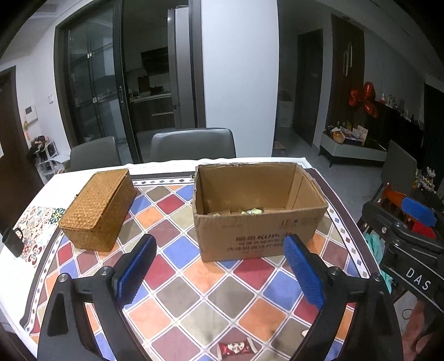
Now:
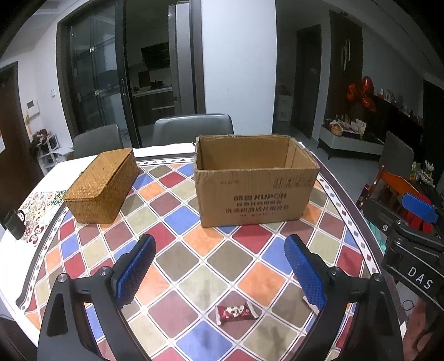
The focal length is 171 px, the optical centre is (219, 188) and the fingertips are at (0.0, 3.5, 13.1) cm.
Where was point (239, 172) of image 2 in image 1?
[242, 217]
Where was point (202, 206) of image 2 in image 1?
[202, 245]
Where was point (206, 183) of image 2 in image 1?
[207, 226]
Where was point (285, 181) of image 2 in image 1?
[291, 222]
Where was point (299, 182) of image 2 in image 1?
[305, 222]
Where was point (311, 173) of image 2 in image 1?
[318, 212]
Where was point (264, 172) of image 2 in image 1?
[269, 216]
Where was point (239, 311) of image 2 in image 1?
[239, 348]
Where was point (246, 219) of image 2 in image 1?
[248, 254]
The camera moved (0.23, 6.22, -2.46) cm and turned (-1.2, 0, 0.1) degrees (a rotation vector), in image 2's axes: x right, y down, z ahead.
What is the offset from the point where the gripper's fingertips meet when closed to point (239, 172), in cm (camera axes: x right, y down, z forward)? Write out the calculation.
In image 1: (242, 217)
Lens distortion: small
Corrected for the turn = (242, 217) rotated by (1.2, 0, -0.1) degrees = (242, 213)
Disparity in y = 213 - 172 = 41 px
Pixels from centre = 213 - 188 = 25 px
Depth = (focal length × move down - pixels from centre × move ahead) / disparity = (171 × 6.22 - 25 × (-2.46)) / 41 = (1063.62 - (-61.5)) / 41 = 1125.12 / 41 = 27.4 cm
Right of the camera ≈ 3.1 cm
Down from the camera ≈ -2.7 cm
Offset = (right, down, depth) - fingertips = (3.1, -2.7, 27.4) - (0.0, 3.5, 13.1) = (3.1, -6.2, 14.3) cm
Between the fingers? no
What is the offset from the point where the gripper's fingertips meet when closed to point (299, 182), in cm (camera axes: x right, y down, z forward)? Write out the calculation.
In image 1: (305, 222)
Lens distortion: too large to triangulate
Depth ≈ 29.0 cm
Right of the camera ≈ 14.6 cm
Down from the camera ≈ -1.1 cm
Offset = (right, down, depth) - fingertips = (14.6, -1.1, 29.0) - (0.0, 3.5, 13.1) = (14.6, -4.6, 15.9) cm
Between the fingers? no
